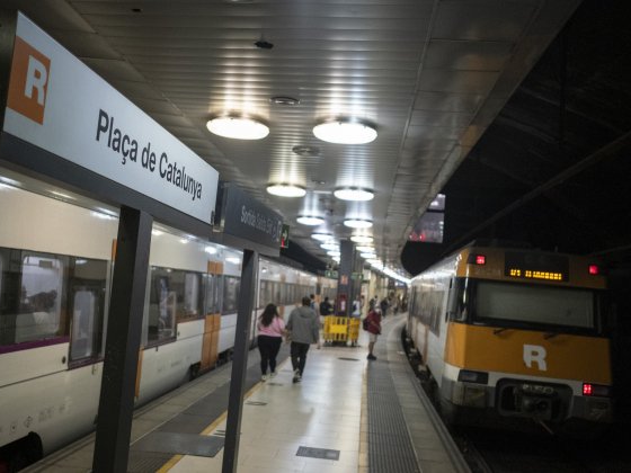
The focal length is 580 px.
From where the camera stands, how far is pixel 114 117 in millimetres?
2192

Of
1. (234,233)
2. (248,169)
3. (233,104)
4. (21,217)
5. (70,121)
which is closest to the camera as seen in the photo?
(70,121)

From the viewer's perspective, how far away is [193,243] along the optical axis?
9.81 meters

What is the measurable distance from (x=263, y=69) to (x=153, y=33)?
3.64 ft

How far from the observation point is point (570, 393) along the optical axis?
722cm

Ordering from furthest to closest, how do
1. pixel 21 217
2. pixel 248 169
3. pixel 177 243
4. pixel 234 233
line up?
pixel 248 169 > pixel 177 243 > pixel 21 217 > pixel 234 233

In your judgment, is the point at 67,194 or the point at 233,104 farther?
the point at 233,104

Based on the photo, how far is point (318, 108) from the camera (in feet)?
22.2

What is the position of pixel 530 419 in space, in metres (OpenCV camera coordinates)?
(2.70, 2.30, 7.41)

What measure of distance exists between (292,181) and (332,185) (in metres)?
0.81

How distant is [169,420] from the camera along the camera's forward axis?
7459mm

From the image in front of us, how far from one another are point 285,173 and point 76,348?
5837 mm

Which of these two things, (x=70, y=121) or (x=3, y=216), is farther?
(x=3, y=216)

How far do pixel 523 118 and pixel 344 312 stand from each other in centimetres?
964

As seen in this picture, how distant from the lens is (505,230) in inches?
941

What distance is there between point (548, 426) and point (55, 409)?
6091 millimetres

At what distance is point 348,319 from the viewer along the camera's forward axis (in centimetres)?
1978

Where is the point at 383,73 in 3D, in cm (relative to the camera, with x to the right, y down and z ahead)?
(65, -154, 555)

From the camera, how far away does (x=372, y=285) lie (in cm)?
5879

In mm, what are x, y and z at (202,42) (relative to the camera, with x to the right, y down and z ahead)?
(-993, -1703, 5090)

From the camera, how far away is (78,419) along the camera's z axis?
589 centimetres

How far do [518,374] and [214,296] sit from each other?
616 centimetres

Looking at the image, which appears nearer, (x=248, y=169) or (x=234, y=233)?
(x=234, y=233)
